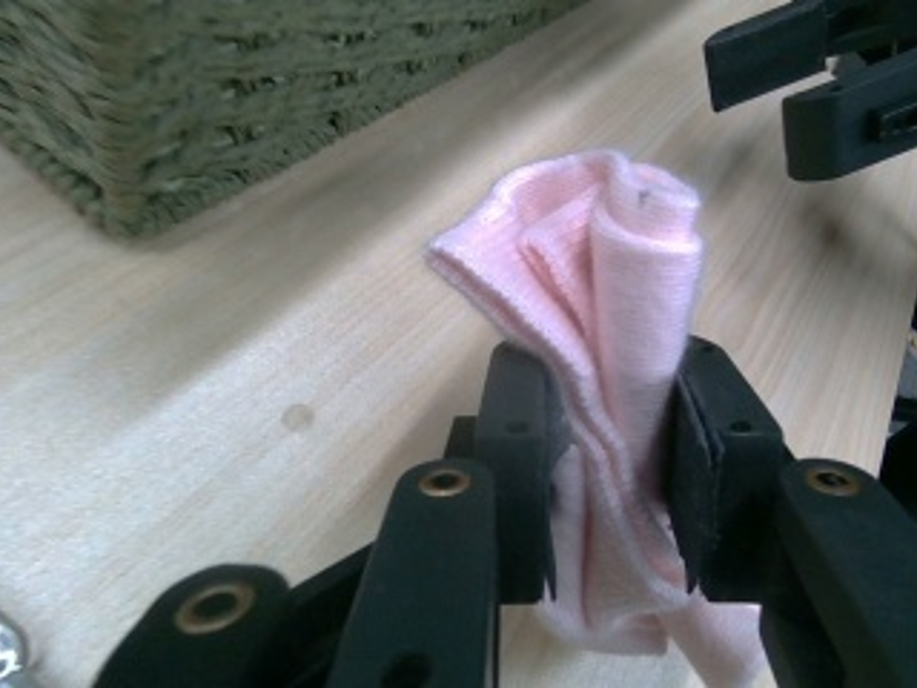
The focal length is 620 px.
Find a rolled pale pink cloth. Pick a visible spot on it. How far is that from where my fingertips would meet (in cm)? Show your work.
Where the fingertips would meet: at (598, 385), depth: about 11.4 cm
Rolled pale pink cloth: at (611, 270), depth: about 8.2 cm
Forward = object depth - fingertip depth = 8.2 - 11.4 = -3.2 cm
Right of the fingertips: about -0.1 cm
Down from the fingertips: about -1.7 cm
Straight-line distance = sqrt(forward^2 + right^2 + down^2) = sqrt((-3.2)^2 + (-0.1)^2 + (-1.7)^2) = 3.6 cm
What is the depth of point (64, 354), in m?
0.114
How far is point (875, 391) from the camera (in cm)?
24.0
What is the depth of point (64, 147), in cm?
11.0
